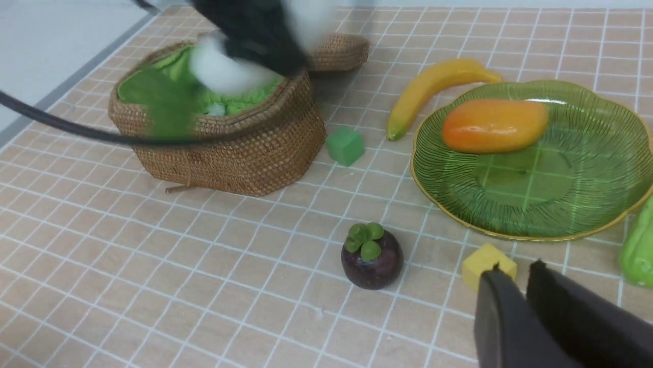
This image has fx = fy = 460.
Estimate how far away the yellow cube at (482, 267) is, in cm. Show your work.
Actual size ~ 4.8 cm
Edges: (461, 274), (511, 258)
Apparent size = sqrt((511 - 461)**2 + (274 - 258)**2) = 52 px
Depth = focal length * actual size / apparent size = 460 * 4.8 / 52 = 42.5 cm
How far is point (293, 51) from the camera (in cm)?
36.8
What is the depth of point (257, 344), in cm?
46.7
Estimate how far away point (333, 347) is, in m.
0.448
